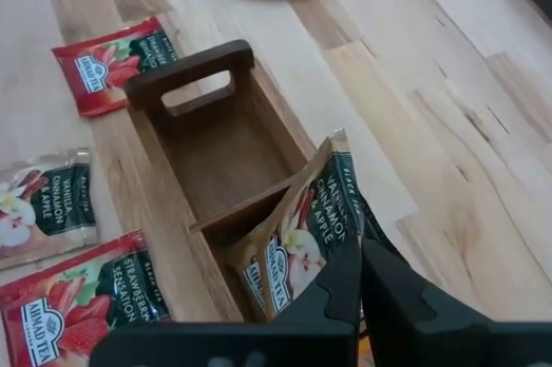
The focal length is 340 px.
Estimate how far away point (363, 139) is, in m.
0.25
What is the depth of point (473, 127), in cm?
26.3
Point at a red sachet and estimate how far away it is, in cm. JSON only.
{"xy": [103, 61], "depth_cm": 24.3}
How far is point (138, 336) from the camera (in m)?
0.04
